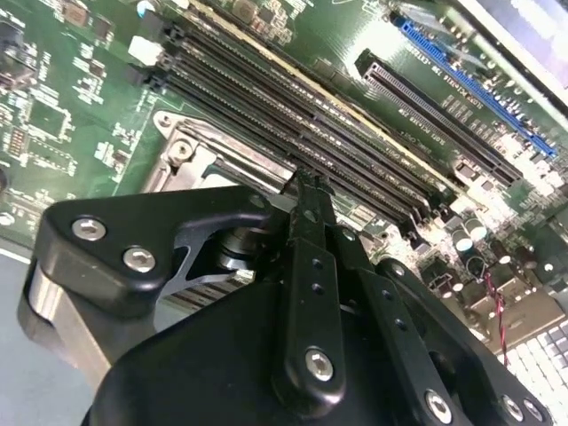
Tell me the distance from the viewpoint to the surface at 316,328. Use m. Tell me briefly.
That's 0.070 m.
how much farther is the surface at 219,147 compared to the surface at 150,295
Use m. Tell me briefly.
The gap is 0.092 m.
Give me the range from the camera to the surface at 497,209. Use m. Tell me briefly.
Its depth is about 0.180 m.
Estimate the real-world distance between the surface at 497,209 and the surface at 363,256. Use m. Tell me briefly.
The distance is about 0.107 m.
By how much does the camera's distance to the surface at 363,256 exceed its distance to the surface at 356,367, in m? Tell me briefly.
0.042 m more distance.
Measure the surface at 364,295 to the surface at 356,367, straight line. Use m. Tell me briefly.
Approximately 0.021 m.
